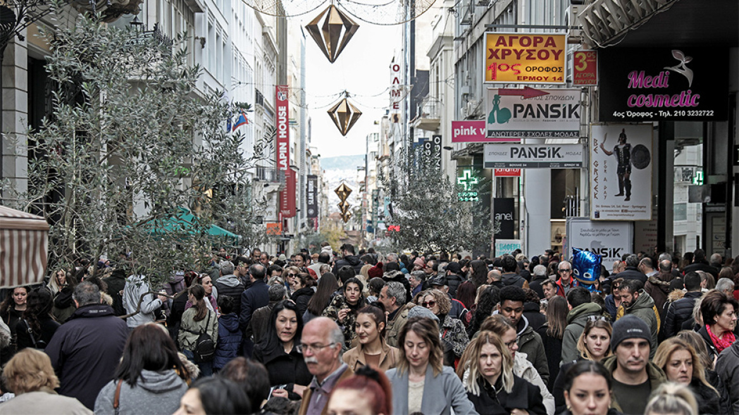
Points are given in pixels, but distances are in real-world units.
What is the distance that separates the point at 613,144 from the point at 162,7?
1475 centimetres

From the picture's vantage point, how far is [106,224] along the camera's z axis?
10.3m

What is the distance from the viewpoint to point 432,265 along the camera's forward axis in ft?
60.7

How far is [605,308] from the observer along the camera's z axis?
10219mm

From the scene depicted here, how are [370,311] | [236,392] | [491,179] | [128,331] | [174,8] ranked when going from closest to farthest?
[236,392]
[370,311]
[128,331]
[174,8]
[491,179]

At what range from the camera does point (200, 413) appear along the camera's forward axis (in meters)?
4.01

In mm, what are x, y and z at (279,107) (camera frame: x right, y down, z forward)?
(-7242, -8112, 72812)

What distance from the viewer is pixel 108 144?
11.5 meters

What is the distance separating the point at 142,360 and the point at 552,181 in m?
29.8

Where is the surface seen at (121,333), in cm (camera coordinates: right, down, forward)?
(-204, 103, 741)

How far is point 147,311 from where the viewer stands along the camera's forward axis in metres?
10.7

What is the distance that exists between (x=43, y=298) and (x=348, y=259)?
7.85m

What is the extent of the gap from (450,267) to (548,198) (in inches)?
705

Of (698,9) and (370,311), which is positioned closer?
(370,311)

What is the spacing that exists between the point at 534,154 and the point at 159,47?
11369 mm

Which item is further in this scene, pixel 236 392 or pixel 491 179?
pixel 491 179

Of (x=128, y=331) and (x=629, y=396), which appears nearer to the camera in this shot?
(x=629, y=396)

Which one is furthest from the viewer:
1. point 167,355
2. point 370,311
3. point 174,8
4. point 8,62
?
point 174,8

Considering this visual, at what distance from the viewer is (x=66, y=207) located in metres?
10.3

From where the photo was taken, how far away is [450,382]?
5891mm

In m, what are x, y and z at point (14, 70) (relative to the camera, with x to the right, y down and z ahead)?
(-6.32, -2.44, 16.02)

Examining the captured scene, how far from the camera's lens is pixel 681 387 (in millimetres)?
4289

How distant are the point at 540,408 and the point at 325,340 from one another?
1734 millimetres
